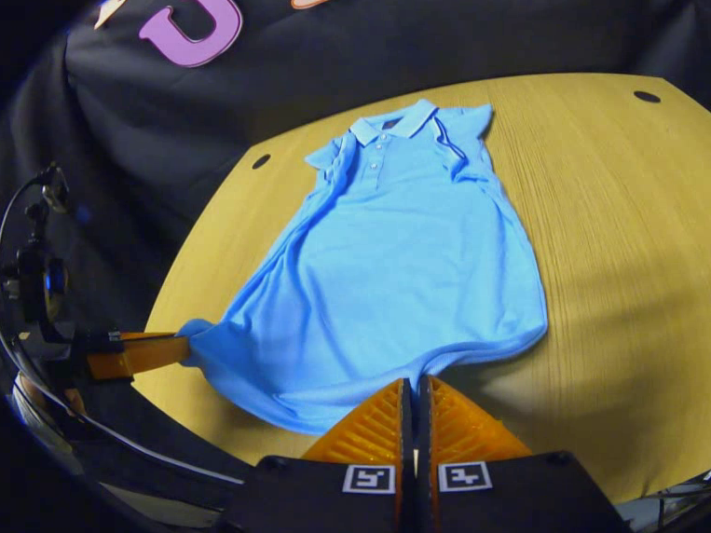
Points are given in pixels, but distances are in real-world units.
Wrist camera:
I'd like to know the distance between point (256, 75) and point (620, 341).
Approx. 84.8 cm.
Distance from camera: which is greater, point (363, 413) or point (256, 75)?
Point (256, 75).
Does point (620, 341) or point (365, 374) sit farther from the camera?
Point (365, 374).
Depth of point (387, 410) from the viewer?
Approx. 11.3 cm.
